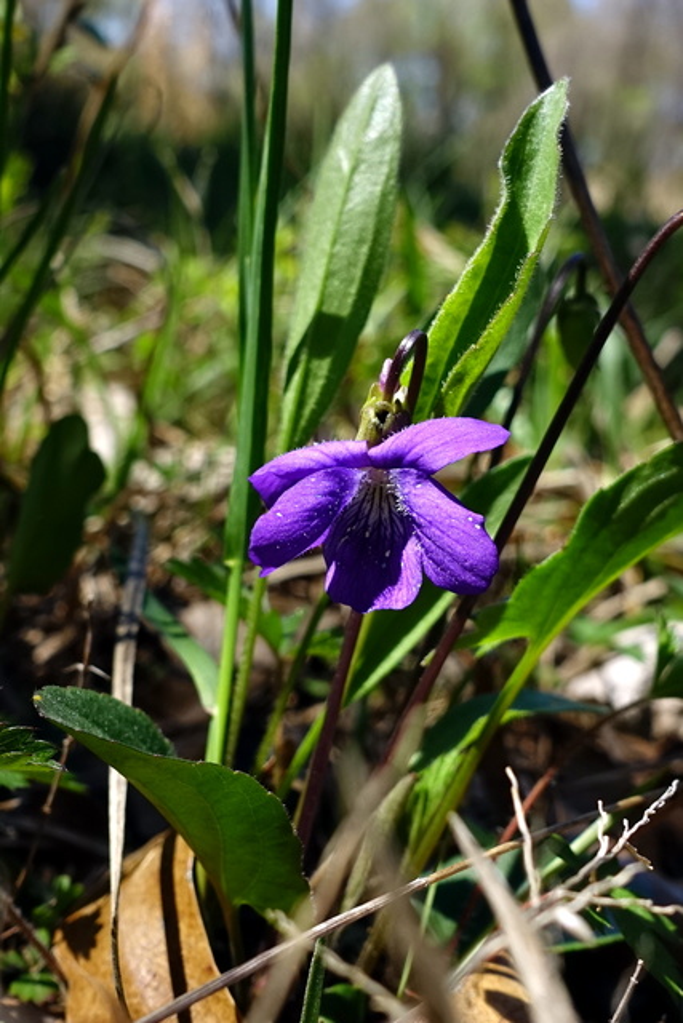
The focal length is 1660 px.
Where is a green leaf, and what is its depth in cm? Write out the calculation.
Pixel: (343, 253)
Endpoints: (298, 445), (387, 64)
Size in the image = sqrt((387 - 298)^2 + (445 - 64)^2) = 391 px
Real size: about 4.2 cm
Distance = focal length * real size / size in the image = 1660 * 4.2 / 391 = 17.8 cm
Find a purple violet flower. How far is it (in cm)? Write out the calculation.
Pixel: (378, 513)
Endpoints: (256, 523), (480, 517)
Size in the image = sqrt((480 - 256)^2 + (523 - 517)^2) = 224 px
Real size: about 2.0 cm
Distance = focal length * real size / size in the image = 1660 * 2.0 / 224 = 14.8 cm
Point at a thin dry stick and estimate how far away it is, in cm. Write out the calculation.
Pixel: (365, 911)
Endpoints: (135, 1022), (658, 792)
Size in the image = sqrt((658 - 135)^2 + (1022 - 792)^2) = 571 px
Real size: about 4.7 cm
Distance = focal length * real size / size in the image = 1660 * 4.7 / 571 = 13.7 cm
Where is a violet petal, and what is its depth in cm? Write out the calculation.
Pixel: (437, 443)
Endpoints: (368, 456), (506, 430)
Size in the image = sqrt((506 - 368)^2 + (456 - 430)^2) = 140 px
Real size: about 1.2 cm
Distance = focal length * real size / size in the image = 1660 * 1.2 / 140 = 14.2 cm
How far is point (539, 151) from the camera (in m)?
0.15
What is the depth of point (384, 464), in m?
0.15
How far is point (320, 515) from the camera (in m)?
0.15
